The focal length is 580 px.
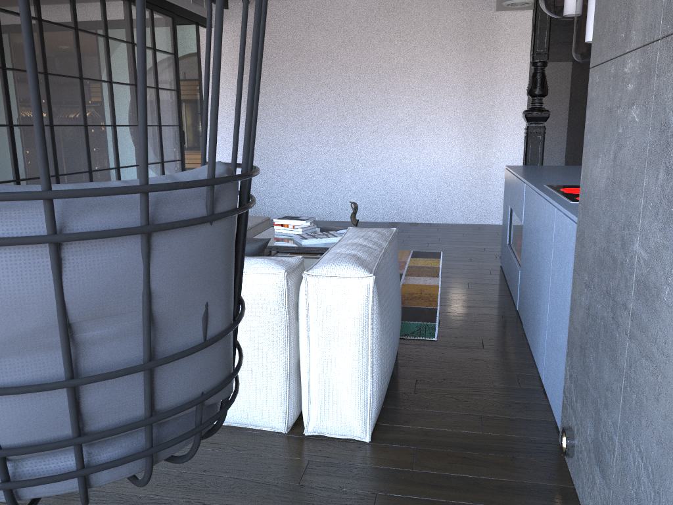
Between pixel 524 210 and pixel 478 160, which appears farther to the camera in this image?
pixel 478 160

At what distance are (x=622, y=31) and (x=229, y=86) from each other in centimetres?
632

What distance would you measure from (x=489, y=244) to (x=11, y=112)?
4.27 m

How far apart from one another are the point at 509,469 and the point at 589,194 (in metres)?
0.97

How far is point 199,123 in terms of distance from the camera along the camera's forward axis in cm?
750

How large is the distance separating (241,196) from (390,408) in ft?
5.48

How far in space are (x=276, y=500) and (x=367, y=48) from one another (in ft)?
19.7

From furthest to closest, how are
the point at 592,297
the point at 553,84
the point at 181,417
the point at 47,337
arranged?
the point at 553,84, the point at 592,297, the point at 181,417, the point at 47,337

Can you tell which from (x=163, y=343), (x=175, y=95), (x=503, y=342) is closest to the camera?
(x=163, y=343)

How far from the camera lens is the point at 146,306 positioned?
33.6 inches

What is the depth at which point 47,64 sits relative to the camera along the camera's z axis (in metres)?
4.33

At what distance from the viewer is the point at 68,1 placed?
14.9 feet

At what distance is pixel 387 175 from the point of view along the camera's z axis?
716 centimetres

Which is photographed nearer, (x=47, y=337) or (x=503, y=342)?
(x=47, y=337)

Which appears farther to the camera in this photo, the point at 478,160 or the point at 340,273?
the point at 478,160

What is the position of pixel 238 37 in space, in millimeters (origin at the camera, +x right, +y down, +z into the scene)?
(-1196, -2684, 7142)

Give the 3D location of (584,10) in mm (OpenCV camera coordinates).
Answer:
(1152, -1142, 2707)

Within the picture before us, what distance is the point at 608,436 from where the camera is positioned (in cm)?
154

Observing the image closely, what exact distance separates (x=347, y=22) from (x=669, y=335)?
6.44 meters

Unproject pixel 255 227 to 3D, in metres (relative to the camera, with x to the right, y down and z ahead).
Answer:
(-0.70, -0.25, 5.08)

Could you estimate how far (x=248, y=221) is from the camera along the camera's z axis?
5.11 meters

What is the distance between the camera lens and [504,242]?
4705 millimetres

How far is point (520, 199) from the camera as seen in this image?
371cm
